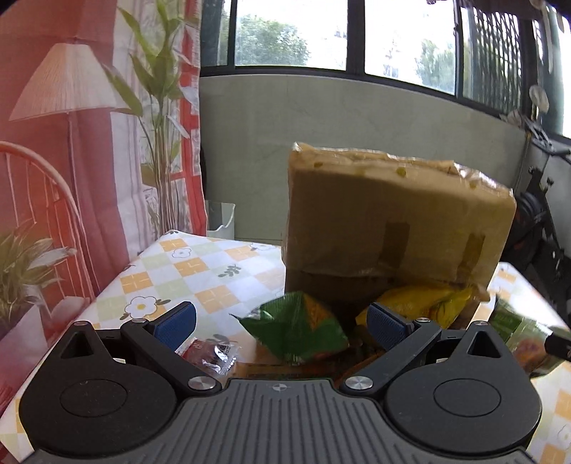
Camera-to-pink curtain at 71,143 range? -> Its depth is about 30.5 centimeters.
From this vantage point, how far off is the yellow bag at 421,303? -> Maybe 24.0 centimeters.
The point at 469,359: more than 10 centimeters from the lens or not? -> no
How much more distant than the dark green bag at 296,328 is the small red wrapped sweet at 207,353? -> It's 4.7 centimeters farther away.
Which one is closer to the lens, the point at 367,126 or the taped cardboard box at 392,221, in this image? -> The taped cardboard box at 392,221 is the nearer one.
Can you see whether the point at 261,310 or the point at 370,70 is farther from the camera? -> The more distant is the point at 370,70.
Could you estimate how far the point at 412,196 is from the camera? -> The camera is 25.2 centimeters from the point at 412,196.
How far from the camera would you say the point at 222,116 is? -> Depth: 130.5 centimeters.
